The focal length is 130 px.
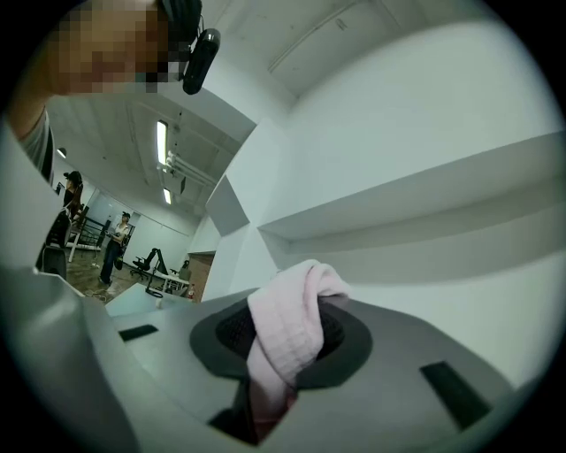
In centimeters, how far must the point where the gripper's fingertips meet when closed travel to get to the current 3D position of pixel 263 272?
32.3

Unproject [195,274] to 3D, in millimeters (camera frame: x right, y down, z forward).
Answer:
(-1644, 956, 2191)

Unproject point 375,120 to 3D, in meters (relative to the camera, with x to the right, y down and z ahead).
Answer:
(0.217, -0.240, 0.223)

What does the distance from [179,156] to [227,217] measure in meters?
3.030

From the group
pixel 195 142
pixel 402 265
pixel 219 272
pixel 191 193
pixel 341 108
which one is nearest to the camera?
pixel 402 265

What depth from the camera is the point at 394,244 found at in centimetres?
24.9

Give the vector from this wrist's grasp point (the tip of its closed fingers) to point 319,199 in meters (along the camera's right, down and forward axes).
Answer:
(0.088, -0.106, 0.168)

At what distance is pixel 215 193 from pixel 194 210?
4941 millimetres

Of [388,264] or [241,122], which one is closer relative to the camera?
[388,264]

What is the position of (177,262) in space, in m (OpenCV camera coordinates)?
(-4.030, 1.466, 4.294)

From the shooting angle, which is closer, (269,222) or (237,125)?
(269,222)

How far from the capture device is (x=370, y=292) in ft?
0.822

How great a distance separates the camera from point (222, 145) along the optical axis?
191.2cm

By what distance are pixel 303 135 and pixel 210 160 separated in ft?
8.562

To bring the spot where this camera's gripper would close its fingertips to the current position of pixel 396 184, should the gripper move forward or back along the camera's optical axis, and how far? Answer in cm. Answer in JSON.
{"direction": "forward", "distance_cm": 8.2}

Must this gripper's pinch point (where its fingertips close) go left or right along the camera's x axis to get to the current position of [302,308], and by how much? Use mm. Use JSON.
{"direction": "right", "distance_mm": 21}

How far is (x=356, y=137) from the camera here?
9.97 inches

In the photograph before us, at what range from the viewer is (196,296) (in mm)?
1397

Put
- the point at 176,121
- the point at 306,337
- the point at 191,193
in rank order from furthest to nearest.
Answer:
the point at 191,193
the point at 176,121
the point at 306,337

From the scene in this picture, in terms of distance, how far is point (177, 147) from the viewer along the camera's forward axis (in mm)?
2106

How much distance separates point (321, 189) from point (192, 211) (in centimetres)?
594.7

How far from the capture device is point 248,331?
0.079m

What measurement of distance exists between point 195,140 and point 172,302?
101.75 inches

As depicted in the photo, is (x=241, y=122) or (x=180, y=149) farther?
(x=180, y=149)

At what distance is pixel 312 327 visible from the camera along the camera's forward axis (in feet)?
0.251

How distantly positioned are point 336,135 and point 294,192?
8.06 inches

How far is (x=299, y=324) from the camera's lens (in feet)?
0.256
